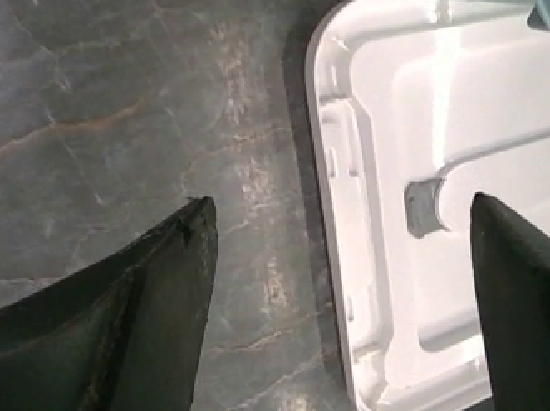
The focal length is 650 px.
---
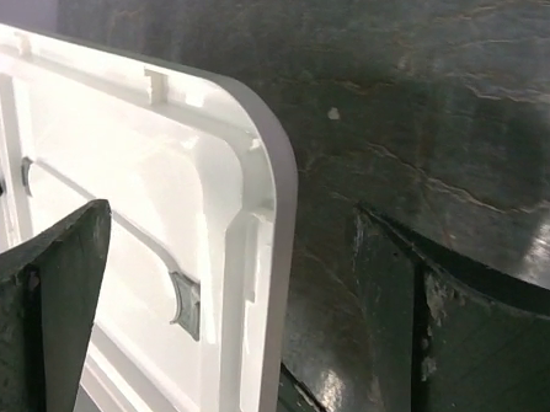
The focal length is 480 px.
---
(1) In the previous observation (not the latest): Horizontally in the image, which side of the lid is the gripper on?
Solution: left
